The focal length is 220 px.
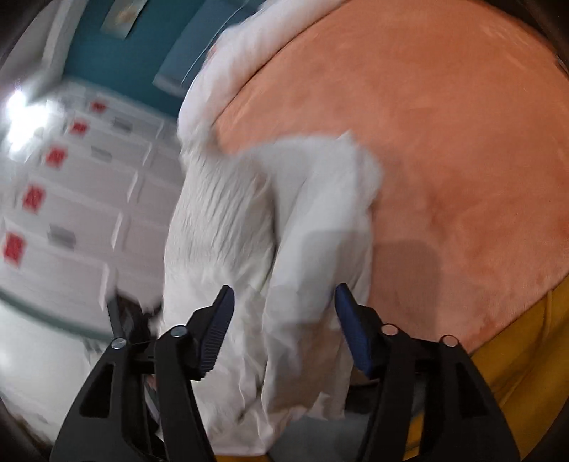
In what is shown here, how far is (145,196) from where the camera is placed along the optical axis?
141.6cm

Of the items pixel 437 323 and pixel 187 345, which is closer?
pixel 187 345

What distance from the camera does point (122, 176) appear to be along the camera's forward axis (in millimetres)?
1321

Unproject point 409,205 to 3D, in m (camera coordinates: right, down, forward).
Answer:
(0.122, -0.026, 0.188)

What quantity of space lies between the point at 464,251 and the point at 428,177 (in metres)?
0.082

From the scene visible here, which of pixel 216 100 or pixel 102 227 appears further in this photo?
pixel 102 227

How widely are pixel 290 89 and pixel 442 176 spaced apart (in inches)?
18.68

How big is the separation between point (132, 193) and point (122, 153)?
1.375 ft

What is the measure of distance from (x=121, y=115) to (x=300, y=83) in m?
2.039

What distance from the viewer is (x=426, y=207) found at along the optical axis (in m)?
0.173

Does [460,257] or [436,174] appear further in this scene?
[436,174]

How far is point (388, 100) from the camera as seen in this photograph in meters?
0.238

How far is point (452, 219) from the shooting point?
150 millimetres

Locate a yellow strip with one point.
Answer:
(526, 355)

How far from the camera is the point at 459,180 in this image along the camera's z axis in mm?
150

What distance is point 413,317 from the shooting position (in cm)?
15.4

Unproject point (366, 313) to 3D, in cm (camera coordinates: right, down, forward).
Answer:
(3.8, 3.7, 9.0)

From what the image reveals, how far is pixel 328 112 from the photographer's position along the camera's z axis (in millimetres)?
336
